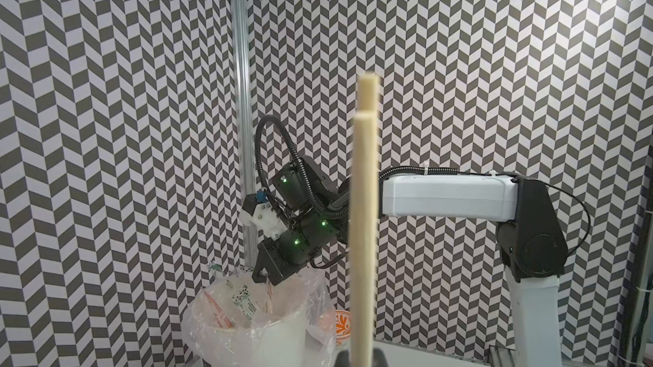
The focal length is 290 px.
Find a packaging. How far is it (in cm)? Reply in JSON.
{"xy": [222, 318], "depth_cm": 49.3}
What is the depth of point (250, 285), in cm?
56.3
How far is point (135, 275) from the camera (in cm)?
57.8
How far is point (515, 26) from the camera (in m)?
0.613
